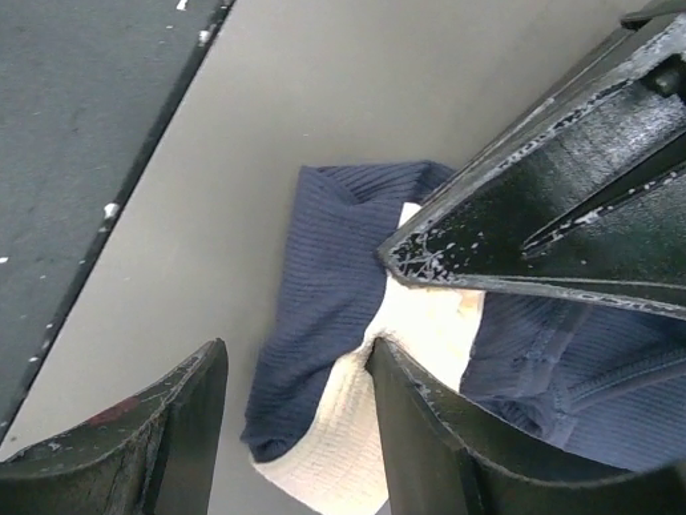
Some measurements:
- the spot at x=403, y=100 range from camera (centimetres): 15.1
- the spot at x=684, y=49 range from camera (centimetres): 9.5
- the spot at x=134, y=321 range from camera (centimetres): 15.2
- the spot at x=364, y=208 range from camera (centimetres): 14.4
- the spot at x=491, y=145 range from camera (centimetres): 14.5
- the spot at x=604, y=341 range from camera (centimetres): 17.7
